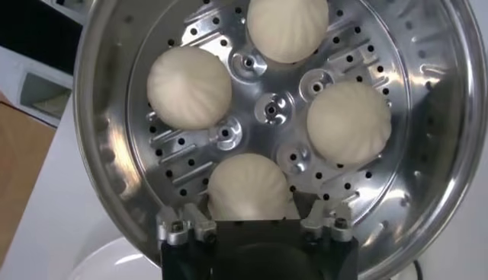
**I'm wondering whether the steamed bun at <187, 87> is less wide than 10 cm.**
Yes

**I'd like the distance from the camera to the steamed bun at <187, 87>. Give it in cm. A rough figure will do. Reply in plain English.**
The image puts the steamed bun at <187, 87> at a depth of 21 cm.

